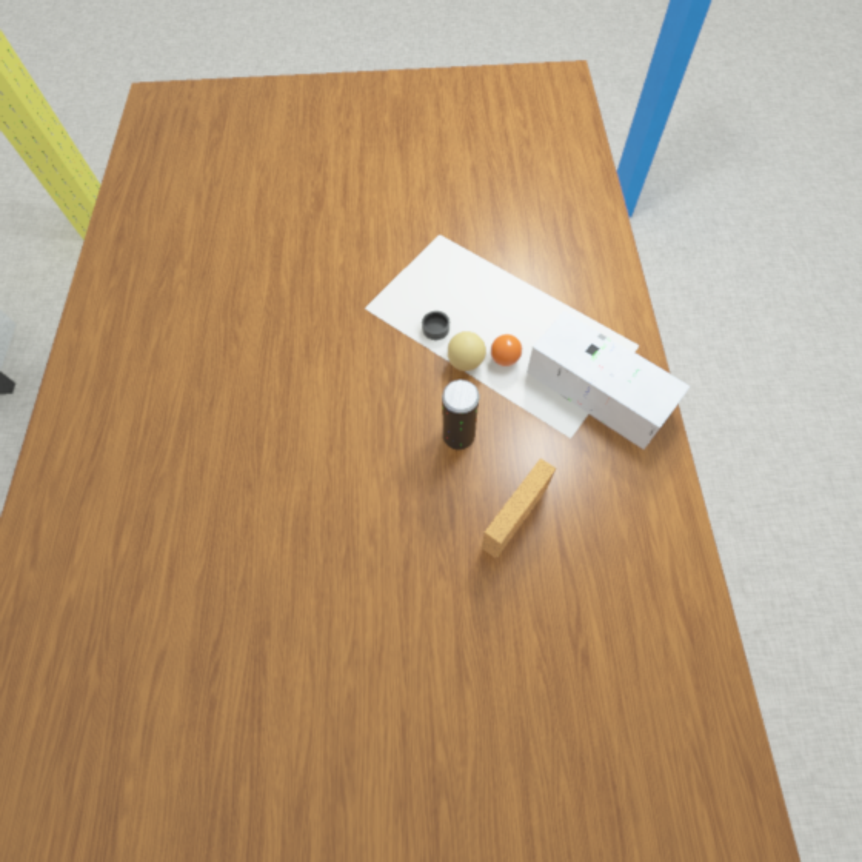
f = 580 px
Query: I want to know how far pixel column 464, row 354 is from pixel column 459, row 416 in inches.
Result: 6
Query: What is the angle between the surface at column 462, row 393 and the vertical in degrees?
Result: 90
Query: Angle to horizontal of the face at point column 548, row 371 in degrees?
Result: 90
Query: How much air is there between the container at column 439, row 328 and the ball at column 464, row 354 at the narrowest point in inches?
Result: 1
